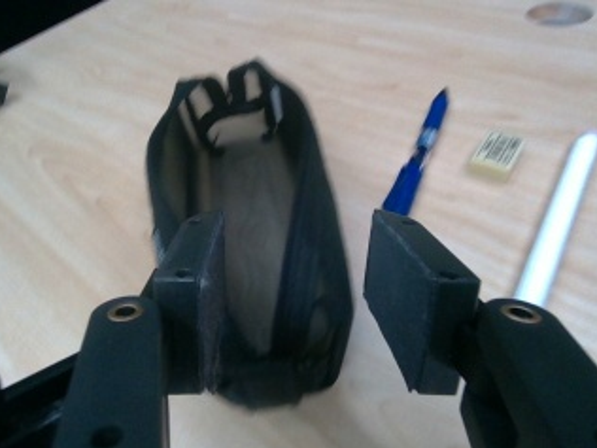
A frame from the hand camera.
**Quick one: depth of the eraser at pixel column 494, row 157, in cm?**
~24.6 cm

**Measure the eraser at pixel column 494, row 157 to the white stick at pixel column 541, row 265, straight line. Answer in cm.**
~7.8 cm

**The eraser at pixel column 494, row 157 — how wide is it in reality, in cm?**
~2.1 cm

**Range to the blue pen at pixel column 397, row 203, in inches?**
~9.5 in

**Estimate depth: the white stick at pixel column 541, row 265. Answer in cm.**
~19.7 cm

